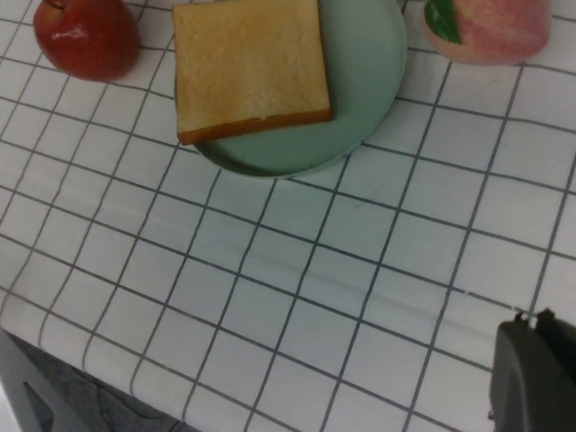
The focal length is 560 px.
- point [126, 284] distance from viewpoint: 44 cm
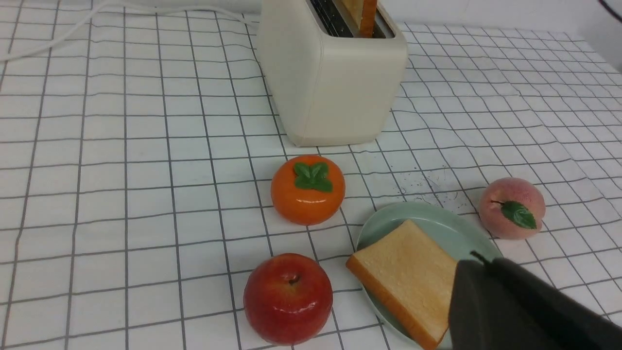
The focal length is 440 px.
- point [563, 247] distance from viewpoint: 58 cm
